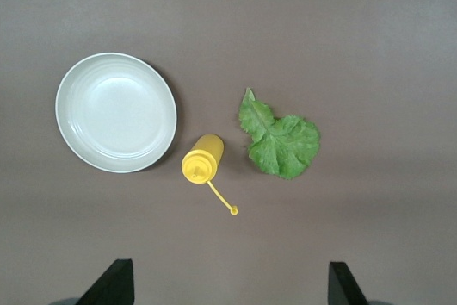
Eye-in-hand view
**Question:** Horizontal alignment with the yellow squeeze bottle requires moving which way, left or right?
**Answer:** left

